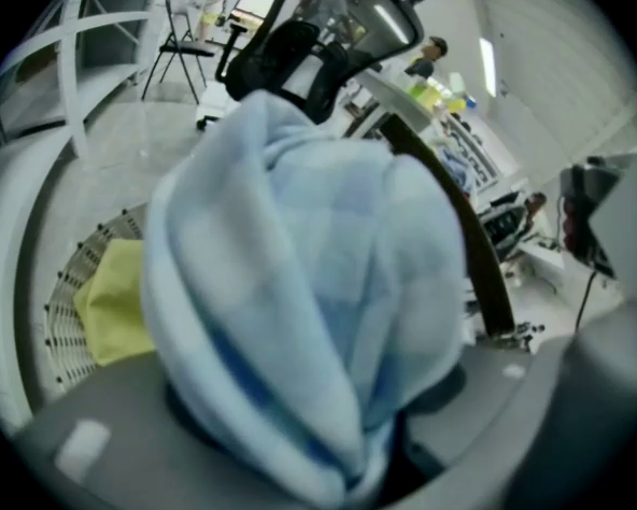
Input: need distance the point at 428,115 to the point at 418,155
(Unit: inches)
Output: 11.7 inches.
Input: Do you think the point at 190,150 or the point at 467,197 is closer to the camera?
Output: The point at 467,197.
Input: which one is more distant the point at 465,213 or the point at 428,115
Output: The point at 428,115.
Input: Say the depth of the point at 418,155. (Unit: inches)
Output: 11.8 inches.
Input: how far away is the point at 420,114 from the camera in this shot
(Unit: inches)
Output: 15.8 inches.
